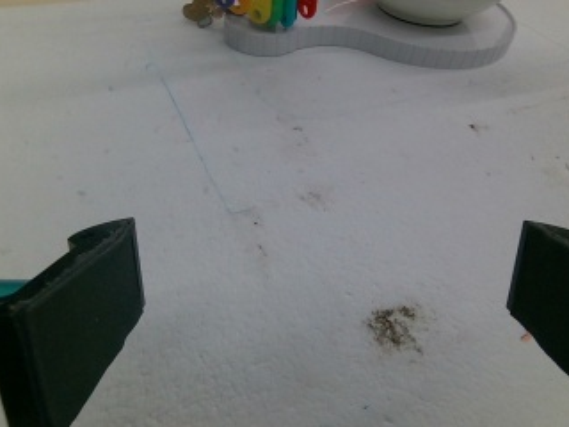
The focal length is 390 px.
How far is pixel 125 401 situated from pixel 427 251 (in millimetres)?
139

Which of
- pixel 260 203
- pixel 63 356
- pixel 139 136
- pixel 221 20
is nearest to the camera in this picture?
pixel 63 356

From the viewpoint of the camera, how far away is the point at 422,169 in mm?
218

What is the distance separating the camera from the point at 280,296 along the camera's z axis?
161 mm

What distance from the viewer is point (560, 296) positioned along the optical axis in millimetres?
80

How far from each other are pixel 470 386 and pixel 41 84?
28.2cm

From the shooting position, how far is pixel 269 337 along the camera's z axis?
0.15 meters

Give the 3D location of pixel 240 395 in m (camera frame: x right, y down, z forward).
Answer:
(-0.015, 0.064, 0.135)

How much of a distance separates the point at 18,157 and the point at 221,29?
18.1 centimetres

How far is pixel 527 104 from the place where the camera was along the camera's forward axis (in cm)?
27.1

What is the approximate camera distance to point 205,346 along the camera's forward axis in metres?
0.14

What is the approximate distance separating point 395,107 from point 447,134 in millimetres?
38

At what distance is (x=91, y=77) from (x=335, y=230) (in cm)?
18.9

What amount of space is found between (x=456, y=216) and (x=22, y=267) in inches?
7.94

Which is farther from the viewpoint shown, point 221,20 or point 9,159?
point 221,20

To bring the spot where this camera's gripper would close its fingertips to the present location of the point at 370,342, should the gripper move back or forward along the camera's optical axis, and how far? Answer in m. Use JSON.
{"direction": "forward", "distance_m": 0.038}

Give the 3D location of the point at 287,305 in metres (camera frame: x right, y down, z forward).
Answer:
(0.001, 0.038, 0.159)

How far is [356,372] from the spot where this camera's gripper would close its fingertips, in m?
0.06

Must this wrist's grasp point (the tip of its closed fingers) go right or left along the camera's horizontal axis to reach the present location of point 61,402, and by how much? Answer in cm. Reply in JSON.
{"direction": "left", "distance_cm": 4.5}

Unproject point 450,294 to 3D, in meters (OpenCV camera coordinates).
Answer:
(0.073, 0.035, 0.168)

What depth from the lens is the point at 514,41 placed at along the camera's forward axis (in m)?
0.34

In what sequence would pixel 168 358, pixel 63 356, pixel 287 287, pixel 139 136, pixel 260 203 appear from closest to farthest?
pixel 63 356, pixel 168 358, pixel 287 287, pixel 260 203, pixel 139 136

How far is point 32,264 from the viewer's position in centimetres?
16.1

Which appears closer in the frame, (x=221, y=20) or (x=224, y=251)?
(x=224, y=251)

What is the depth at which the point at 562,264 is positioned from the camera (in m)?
0.08

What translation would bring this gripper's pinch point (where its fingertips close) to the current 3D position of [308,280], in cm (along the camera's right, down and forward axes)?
(0.0, 2.1, 5.3)
